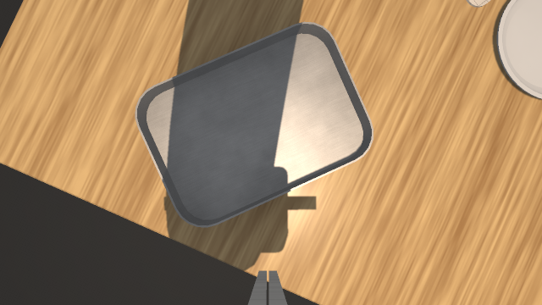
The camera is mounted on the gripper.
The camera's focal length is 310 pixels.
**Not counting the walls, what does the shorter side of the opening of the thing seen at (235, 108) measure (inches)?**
5.8

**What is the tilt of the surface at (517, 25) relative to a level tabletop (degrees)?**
0

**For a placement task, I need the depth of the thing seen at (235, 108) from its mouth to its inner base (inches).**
1.0

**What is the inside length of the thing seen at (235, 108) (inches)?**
8.3

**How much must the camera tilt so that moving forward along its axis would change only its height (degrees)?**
2

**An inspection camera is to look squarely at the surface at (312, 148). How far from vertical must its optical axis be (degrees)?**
0

